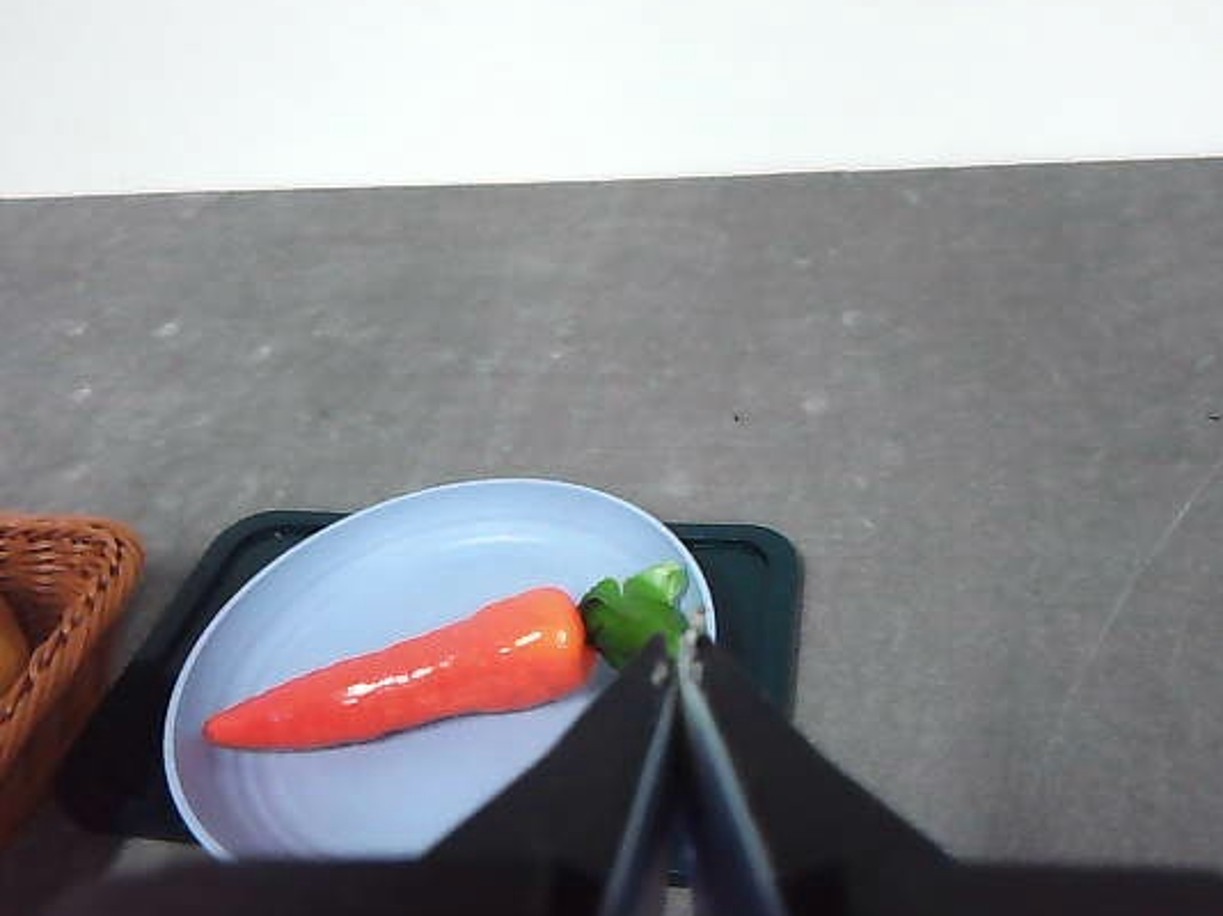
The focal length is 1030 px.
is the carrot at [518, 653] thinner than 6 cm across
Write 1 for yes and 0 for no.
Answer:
1
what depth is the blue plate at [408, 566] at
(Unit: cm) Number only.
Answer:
44.3
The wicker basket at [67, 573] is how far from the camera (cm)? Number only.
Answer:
40.3
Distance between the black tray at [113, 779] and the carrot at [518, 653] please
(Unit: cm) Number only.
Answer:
15.9
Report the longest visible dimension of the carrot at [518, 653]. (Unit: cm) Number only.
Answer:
16.3
